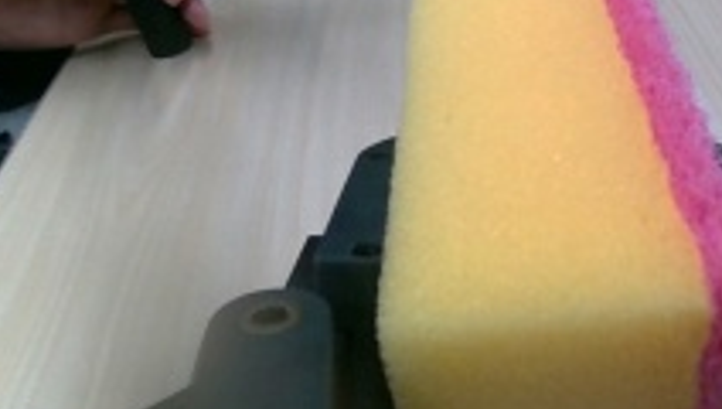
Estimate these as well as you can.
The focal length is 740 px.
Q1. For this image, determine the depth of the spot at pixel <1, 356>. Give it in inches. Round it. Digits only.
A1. 11

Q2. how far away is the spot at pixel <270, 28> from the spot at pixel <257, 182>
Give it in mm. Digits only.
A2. 133

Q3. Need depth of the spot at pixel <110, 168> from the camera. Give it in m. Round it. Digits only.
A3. 0.35

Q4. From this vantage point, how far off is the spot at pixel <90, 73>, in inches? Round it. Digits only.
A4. 17

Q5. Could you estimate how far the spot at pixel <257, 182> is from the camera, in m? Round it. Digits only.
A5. 0.31

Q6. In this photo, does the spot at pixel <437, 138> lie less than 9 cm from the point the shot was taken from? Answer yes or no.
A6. yes

